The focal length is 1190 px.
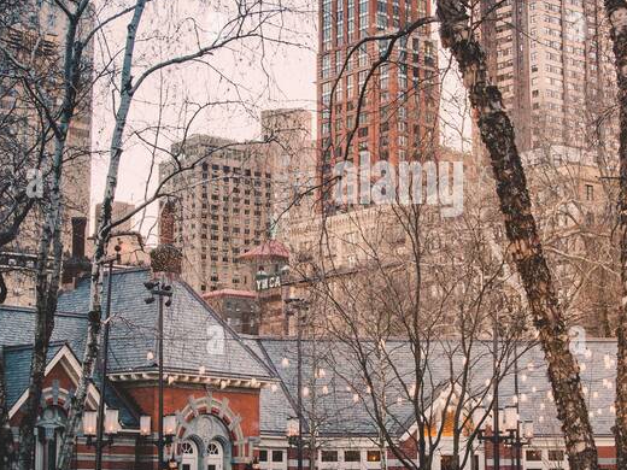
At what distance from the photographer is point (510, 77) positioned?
1935 cm

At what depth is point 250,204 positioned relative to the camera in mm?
52899

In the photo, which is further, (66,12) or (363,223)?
(363,223)

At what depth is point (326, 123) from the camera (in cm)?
1582

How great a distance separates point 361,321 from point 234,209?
134 ft

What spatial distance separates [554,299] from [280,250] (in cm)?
1453

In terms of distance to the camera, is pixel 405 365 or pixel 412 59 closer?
pixel 412 59

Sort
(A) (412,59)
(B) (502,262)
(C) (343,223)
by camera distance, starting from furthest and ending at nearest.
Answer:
1. (C) (343,223)
2. (B) (502,262)
3. (A) (412,59)

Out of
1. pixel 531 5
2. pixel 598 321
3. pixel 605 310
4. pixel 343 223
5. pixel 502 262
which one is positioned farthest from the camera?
pixel 598 321

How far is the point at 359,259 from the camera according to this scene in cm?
2790

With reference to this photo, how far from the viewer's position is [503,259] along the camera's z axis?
898 inches

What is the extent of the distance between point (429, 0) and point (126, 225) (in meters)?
7.59

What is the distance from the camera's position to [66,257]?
4510 centimetres

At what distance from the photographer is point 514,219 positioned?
1263cm

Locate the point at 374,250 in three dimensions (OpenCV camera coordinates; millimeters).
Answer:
(1281, 315, 24877)

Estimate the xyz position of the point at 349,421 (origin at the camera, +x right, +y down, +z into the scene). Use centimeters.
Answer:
(152, 785, 5029)

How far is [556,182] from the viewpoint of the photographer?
94.7 feet

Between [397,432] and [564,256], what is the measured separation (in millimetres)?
27651

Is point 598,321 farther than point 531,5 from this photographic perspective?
Yes

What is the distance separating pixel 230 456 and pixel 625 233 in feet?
113

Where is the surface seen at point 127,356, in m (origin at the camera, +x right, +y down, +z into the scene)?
(-6.83, 4.47, 44.58)

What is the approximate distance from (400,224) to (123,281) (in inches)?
951

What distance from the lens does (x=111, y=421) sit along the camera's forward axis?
4270 cm
